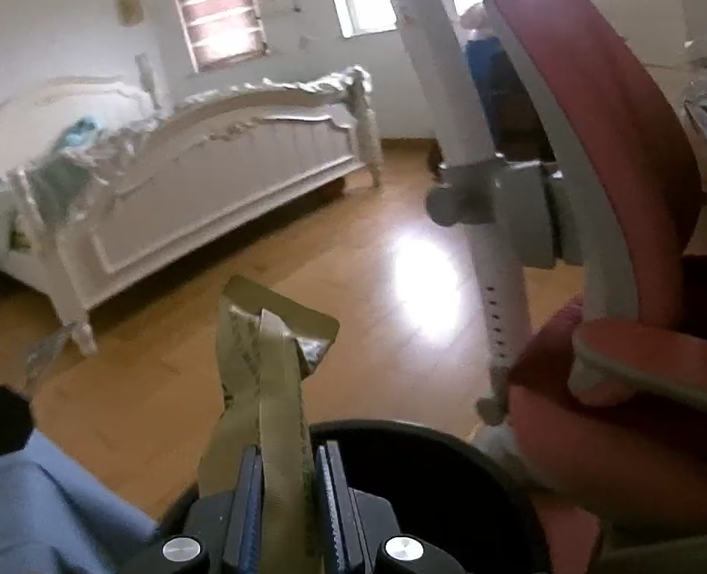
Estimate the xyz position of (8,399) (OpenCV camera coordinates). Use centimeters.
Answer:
(-9.1, 2.8, 9.6)

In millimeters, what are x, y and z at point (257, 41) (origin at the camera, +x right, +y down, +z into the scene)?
(-769, -2231, 3694)

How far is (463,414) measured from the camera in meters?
0.99

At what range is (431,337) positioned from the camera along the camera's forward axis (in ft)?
4.17

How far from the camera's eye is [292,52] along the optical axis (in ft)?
12.02

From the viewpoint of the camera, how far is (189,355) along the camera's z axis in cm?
135.0

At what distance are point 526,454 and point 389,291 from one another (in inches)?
43.93

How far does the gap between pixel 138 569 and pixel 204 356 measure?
134.2 centimetres

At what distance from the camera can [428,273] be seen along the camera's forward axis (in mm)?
1621

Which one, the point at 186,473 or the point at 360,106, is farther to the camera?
the point at 360,106

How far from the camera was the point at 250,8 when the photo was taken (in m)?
3.55

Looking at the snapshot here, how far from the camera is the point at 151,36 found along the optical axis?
11.230 feet

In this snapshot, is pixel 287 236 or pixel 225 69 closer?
pixel 287 236

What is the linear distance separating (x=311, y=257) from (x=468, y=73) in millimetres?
1417

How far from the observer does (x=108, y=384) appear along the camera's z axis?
1.26 metres

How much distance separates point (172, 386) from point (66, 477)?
104.4cm

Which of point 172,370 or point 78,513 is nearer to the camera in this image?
point 78,513

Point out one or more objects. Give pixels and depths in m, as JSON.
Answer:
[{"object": "bin", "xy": [490, 474], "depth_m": 0.295}, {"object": "beige-and-silver wrapper", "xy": [273, 392], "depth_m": 0.129}, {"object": "pink desk chair", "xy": [625, 302], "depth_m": 0.281}]
